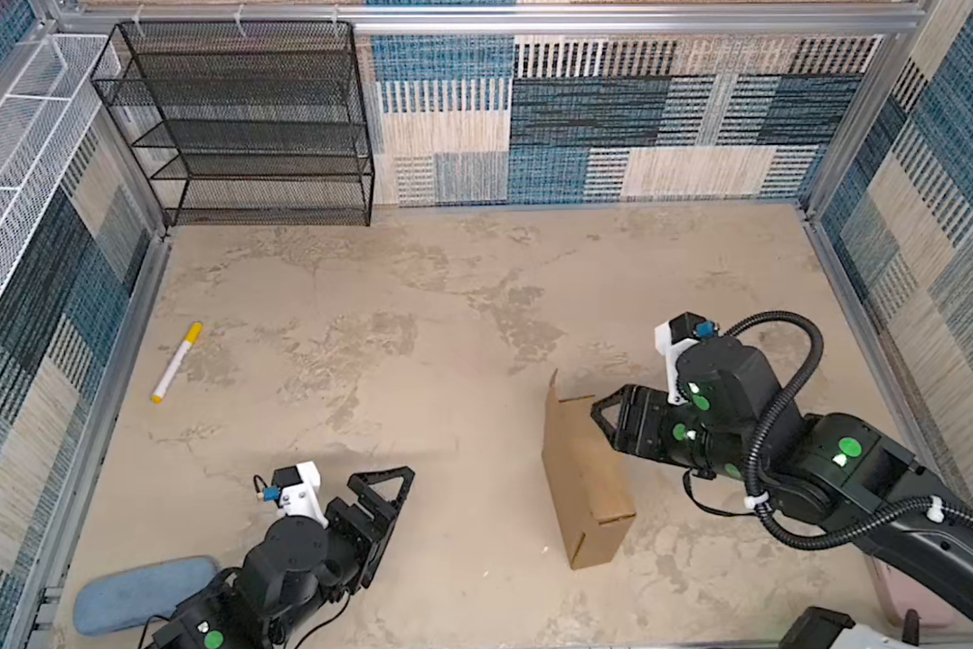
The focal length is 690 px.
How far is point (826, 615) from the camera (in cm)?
68.4
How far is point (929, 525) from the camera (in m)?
0.47
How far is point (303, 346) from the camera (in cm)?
106.1
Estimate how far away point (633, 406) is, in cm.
66.5
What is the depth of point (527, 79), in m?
1.09
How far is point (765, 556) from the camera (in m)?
0.85
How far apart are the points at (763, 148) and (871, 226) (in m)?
0.22
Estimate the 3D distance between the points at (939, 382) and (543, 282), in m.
0.58
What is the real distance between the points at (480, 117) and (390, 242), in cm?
26.6
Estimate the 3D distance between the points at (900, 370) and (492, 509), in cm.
68.5
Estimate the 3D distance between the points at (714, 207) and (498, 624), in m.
0.83
